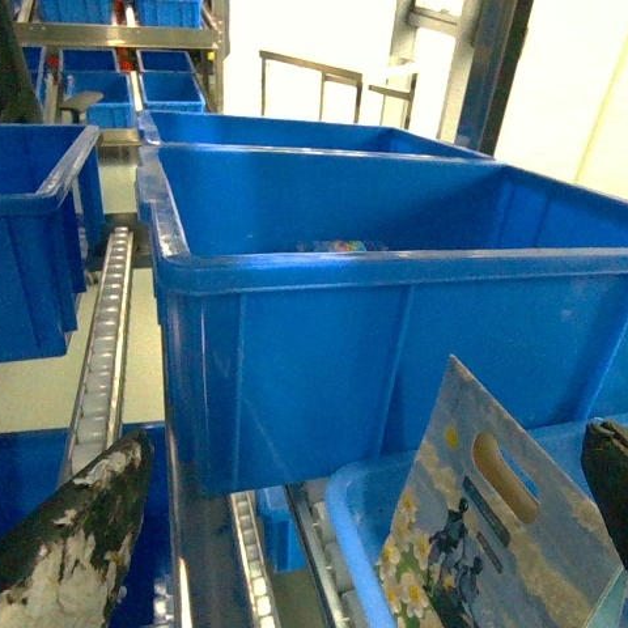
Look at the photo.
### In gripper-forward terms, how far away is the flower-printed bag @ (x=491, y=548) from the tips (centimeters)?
7.3

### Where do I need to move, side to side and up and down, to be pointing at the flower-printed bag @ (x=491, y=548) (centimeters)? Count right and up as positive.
(6.4, -13.1)

